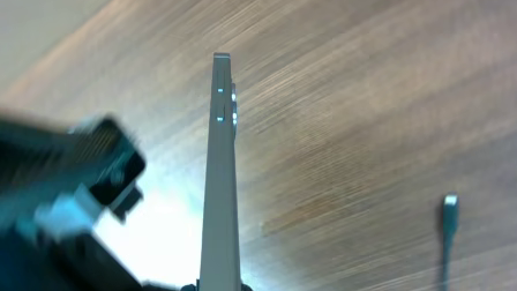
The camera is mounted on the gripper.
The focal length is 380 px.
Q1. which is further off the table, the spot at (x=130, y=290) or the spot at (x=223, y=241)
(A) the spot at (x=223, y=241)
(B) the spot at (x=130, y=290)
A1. (A)

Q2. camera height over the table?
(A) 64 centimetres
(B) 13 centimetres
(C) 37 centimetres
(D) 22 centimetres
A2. (C)

